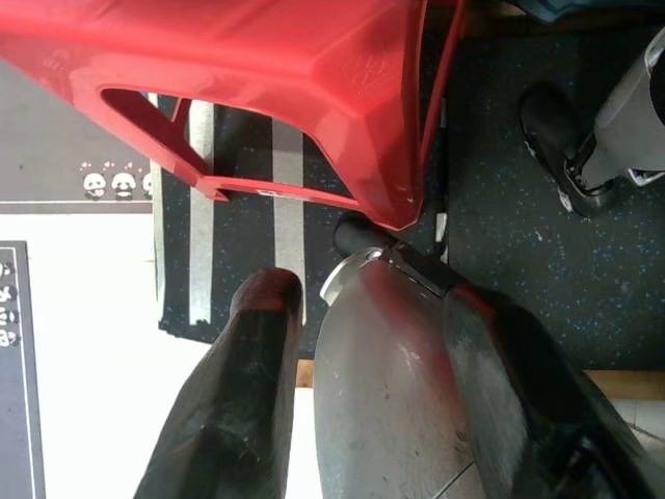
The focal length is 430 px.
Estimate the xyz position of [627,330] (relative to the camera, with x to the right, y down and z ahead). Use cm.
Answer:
(44.3, 12.2, 63.0)

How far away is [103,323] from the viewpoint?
0.83 metres

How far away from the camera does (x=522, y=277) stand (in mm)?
639

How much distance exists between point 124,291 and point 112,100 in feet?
1.96

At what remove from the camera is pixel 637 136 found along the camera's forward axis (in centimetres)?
34.7

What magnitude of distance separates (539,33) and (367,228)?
37.1 cm

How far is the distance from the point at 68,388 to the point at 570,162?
99.9 cm

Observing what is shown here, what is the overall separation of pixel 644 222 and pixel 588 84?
217mm

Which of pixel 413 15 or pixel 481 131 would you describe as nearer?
pixel 413 15

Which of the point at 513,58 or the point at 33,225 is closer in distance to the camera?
the point at 513,58

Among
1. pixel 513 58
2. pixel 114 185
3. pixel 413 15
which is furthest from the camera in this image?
pixel 114 185

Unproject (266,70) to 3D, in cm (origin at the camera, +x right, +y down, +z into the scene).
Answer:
(-3.3, -8.6, 20.0)

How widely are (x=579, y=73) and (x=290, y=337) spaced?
2.254 ft

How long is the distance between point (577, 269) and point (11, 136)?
1.01 metres

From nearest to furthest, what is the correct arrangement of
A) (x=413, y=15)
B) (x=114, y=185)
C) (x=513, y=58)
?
1. (x=413, y=15)
2. (x=513, y=58)
3. (x=114, y=185)

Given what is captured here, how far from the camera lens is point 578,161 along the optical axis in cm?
54.1

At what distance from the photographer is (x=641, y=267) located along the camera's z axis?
2.021 ft

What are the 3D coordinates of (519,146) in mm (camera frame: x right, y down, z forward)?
(272, -153, 617)

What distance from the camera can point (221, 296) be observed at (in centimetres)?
67.7

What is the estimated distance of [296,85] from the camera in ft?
0.67

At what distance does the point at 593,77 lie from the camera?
1.943ft

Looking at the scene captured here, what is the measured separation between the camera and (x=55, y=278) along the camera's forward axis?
83.0cm

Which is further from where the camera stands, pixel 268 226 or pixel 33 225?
pixel 33 225
